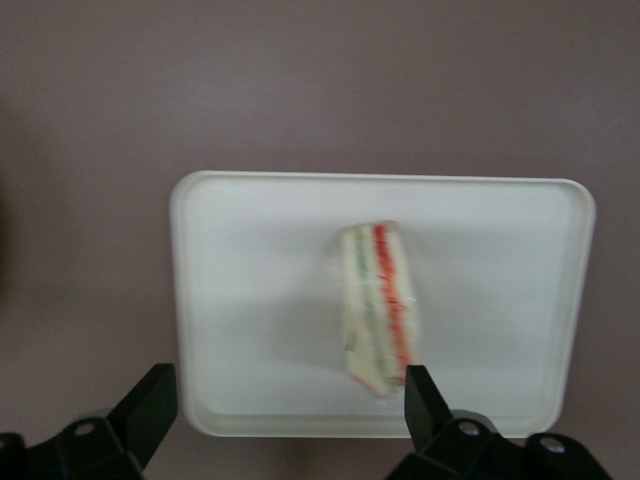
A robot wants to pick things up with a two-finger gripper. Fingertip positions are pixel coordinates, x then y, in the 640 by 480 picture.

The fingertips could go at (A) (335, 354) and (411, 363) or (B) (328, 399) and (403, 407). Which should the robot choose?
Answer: A

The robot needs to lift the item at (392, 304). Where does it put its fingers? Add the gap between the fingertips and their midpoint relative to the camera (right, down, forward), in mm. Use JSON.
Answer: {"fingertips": [[342, 305], [421, 304]], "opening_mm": 69, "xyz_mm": [51, 51, 332]}

